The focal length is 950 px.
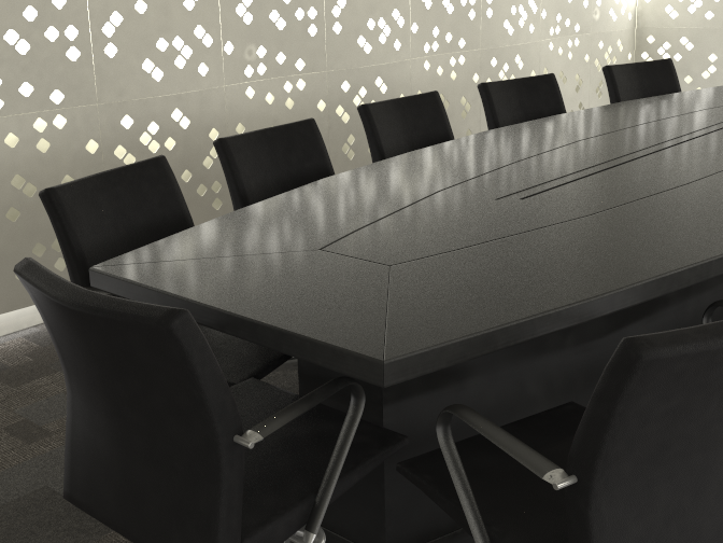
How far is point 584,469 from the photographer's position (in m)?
1.24

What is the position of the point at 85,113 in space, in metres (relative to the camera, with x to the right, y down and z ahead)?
(-0.97, -0.56, 3.31)

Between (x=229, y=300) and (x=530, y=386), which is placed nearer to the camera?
(x=229, y=300)

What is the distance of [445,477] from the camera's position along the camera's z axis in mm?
1564

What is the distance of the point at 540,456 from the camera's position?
50.7 inches

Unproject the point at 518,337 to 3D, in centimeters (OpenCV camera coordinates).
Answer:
(24, 10, 149)

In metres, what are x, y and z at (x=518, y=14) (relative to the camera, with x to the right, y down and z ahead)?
(0.86, -1.41, 5.22)

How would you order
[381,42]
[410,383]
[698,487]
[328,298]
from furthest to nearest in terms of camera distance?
[381,42] > [410,383] > [328,298] > [698,487]

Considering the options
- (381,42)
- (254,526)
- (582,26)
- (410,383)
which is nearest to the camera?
(254,526)

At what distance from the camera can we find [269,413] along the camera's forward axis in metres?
1.79

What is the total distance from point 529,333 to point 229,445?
19.4 inches

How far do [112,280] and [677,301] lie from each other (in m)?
1.32

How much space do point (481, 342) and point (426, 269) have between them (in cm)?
32

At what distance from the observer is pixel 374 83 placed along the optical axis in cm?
442

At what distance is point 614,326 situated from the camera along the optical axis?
213 cm

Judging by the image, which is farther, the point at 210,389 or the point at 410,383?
the point at 410,383

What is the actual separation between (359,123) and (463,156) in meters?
1.73

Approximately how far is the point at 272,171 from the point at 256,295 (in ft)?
3.77

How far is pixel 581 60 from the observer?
231 inches

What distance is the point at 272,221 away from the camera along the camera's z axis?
6.87 feet

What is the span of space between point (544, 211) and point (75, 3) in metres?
1.92

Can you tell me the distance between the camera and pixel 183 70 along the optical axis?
3.57 meters

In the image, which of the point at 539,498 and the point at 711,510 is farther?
the point at 539,498
